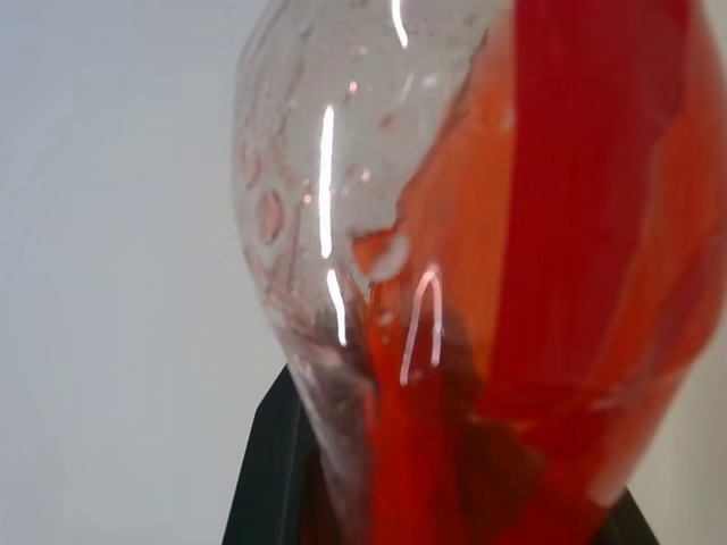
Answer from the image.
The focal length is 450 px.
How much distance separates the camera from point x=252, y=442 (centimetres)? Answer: 6.5 cm
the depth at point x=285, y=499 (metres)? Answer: 0.057 m
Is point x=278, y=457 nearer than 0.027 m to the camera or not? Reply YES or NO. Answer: NO
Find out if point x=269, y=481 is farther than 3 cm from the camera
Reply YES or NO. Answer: YES
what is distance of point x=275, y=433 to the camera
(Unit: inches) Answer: 2.6 in
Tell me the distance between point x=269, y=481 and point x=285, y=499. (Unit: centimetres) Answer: 0.4 cm
